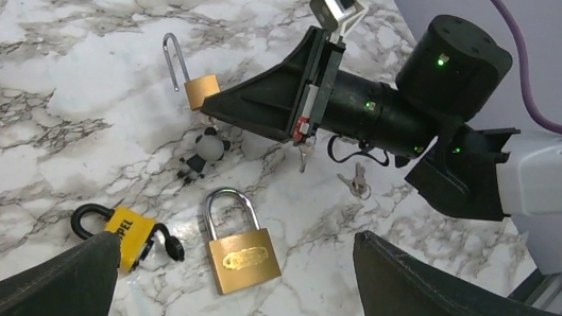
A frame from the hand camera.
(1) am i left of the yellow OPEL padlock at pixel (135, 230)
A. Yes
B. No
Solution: B
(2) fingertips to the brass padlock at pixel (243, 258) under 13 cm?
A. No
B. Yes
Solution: A
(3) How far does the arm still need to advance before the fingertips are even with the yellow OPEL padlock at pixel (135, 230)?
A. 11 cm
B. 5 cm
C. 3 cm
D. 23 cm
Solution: A
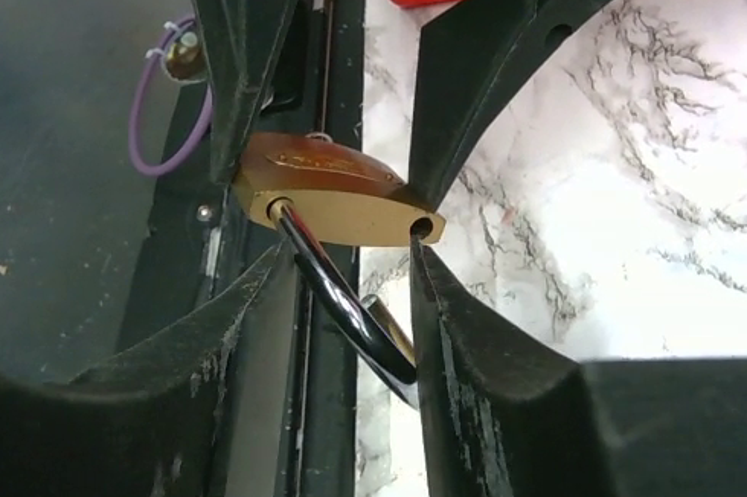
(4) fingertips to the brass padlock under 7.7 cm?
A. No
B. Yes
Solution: B
